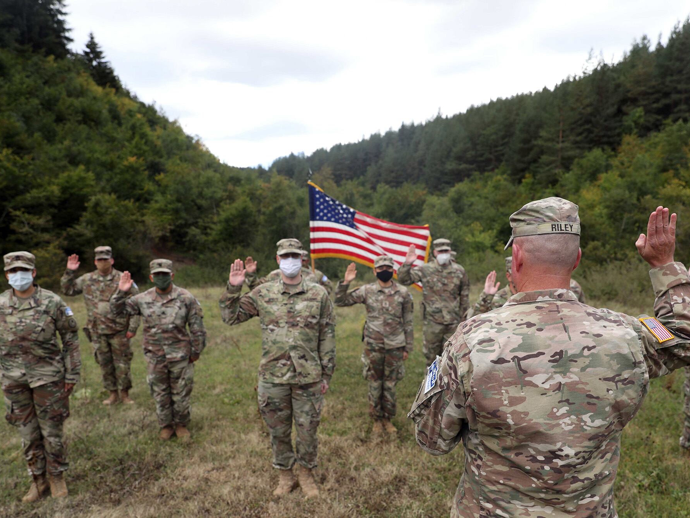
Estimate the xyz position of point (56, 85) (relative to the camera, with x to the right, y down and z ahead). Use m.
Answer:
(-27.18, -16.30, 37.12)

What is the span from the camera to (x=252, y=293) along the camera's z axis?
4.33 meters

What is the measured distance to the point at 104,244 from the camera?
2398cm

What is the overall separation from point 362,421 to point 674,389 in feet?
18.5

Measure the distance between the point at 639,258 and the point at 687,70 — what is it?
96.5 ft

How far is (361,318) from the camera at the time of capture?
14.1 metres

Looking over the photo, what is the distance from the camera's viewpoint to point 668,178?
26005 millimetres

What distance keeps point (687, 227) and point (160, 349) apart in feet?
63.8

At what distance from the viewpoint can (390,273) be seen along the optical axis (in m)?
6.02

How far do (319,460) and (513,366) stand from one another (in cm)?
401

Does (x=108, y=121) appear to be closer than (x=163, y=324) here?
No

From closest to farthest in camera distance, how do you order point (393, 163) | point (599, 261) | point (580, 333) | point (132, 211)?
point (580, 333) < point (599, 261) < point (132, 211) < point (393, 163)

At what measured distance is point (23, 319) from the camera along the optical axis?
4.08 meters

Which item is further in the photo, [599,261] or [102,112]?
[102,112]

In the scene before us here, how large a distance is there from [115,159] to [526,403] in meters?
36.7

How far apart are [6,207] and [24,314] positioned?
921 inches

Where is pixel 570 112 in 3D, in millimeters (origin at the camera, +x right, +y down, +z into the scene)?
(22003, -14310, 40371)

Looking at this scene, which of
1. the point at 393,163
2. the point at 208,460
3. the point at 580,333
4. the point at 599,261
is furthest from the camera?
the point at 393,163

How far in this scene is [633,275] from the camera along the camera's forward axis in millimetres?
14744

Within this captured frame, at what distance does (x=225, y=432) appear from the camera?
227 inches

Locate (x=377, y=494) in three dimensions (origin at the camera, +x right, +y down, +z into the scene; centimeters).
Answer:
(34, 251, 434)

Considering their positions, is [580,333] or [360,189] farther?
[360,189]

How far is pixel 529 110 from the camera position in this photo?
4747cm
